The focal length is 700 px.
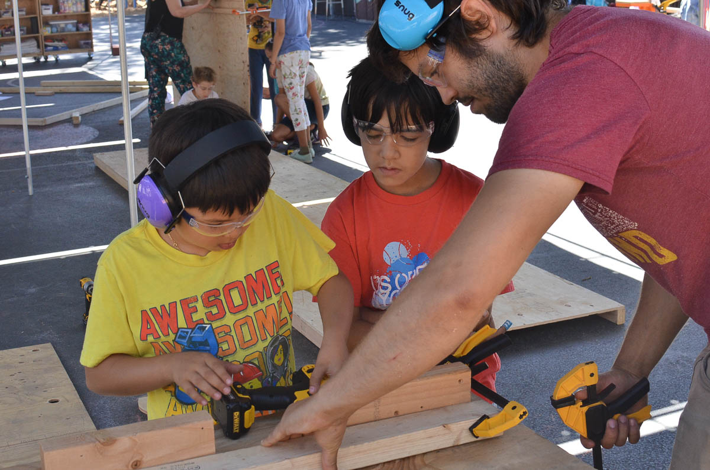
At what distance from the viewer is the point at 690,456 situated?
5.27 ft

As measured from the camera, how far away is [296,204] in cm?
556

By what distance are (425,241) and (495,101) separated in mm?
862

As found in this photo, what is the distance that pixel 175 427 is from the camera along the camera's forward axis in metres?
1.38

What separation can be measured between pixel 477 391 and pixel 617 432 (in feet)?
1.29

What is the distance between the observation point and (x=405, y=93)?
2234mm

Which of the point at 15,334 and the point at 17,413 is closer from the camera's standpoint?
the point at 17,413

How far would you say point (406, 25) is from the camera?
4.90 feet

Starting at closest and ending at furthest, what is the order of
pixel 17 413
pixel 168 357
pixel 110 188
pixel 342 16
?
1. pixel 168 357
2. pixel 17 413
3. pixel 110 188
4. pixel 342 16

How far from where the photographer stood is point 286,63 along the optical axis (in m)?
7.61

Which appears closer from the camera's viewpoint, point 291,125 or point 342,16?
point 291,125

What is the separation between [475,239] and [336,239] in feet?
3.86

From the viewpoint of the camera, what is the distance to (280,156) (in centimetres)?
737

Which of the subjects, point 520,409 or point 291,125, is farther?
point 291,125

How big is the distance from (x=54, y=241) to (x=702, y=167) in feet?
18.0

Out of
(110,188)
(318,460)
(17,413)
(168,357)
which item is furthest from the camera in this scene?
(110,188)

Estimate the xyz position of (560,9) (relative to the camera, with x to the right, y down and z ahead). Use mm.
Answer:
(448, -494, 1521)

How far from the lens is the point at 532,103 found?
117cm

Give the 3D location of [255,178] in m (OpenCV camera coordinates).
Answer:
(-0.25, -0.14, 1.73)

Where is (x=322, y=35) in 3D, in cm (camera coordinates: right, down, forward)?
(-89, -553, 1927)

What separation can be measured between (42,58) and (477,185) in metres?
17.0

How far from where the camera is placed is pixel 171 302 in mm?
1810

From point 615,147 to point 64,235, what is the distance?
5.57m
